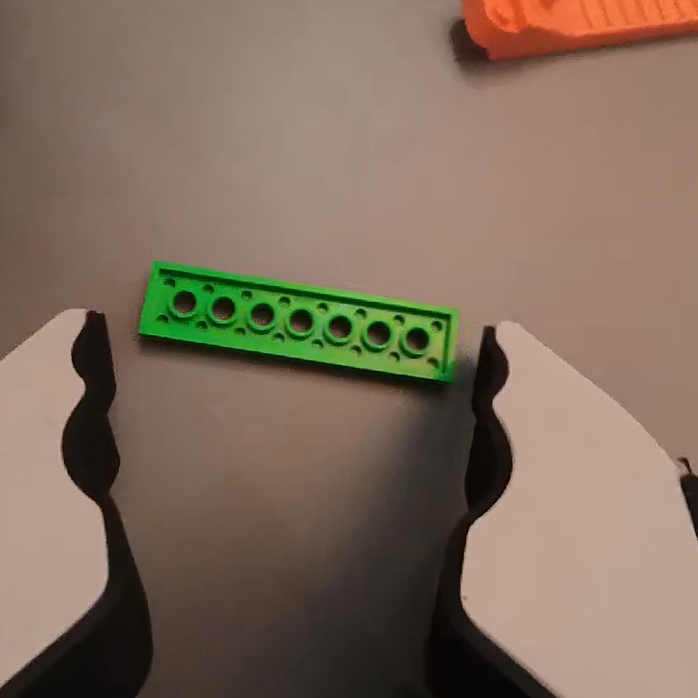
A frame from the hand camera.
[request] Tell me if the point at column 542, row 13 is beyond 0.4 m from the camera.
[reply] No
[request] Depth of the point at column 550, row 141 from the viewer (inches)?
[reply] 6.7 in
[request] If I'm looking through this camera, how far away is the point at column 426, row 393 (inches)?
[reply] 5.9 in
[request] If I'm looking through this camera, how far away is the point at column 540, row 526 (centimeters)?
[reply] 8.3 cm
